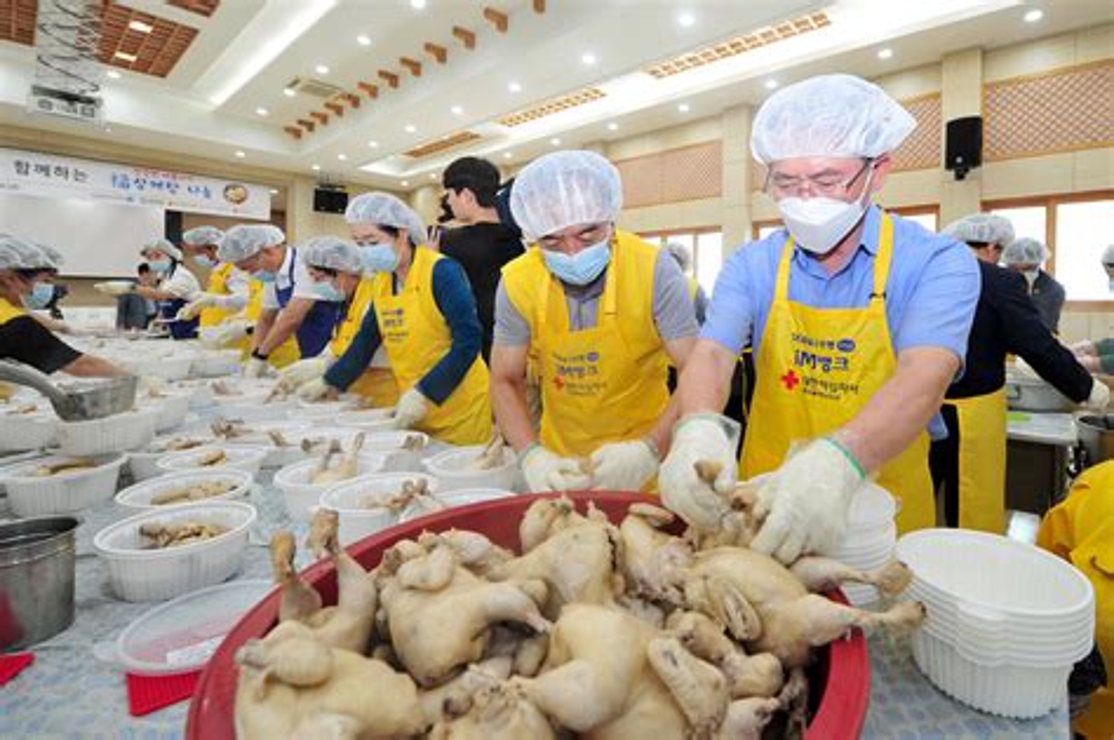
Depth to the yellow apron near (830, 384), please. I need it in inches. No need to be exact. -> about 43 inches
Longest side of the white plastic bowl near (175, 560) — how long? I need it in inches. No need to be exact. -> about 7 inches
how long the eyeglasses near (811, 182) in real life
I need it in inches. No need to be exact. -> about 7 inches
